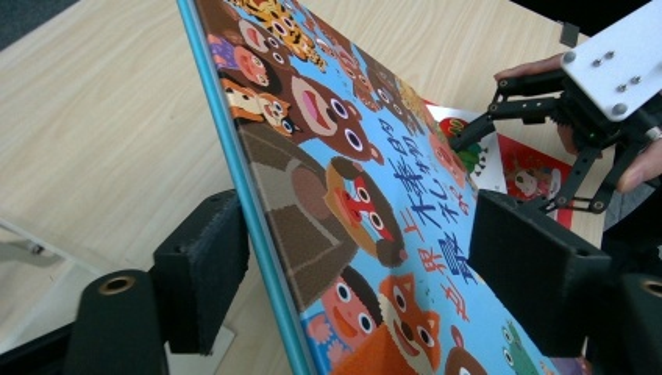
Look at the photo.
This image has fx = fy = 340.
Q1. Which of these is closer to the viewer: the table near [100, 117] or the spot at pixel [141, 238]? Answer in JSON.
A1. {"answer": "spot at pixel [141, 238]"}

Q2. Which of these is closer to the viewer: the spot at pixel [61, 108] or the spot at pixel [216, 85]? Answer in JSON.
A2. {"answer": "spot at pixel [216, 85]"}

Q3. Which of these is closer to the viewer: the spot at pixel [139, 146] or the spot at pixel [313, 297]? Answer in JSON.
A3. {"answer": "spot at pixel [313, 297]"}

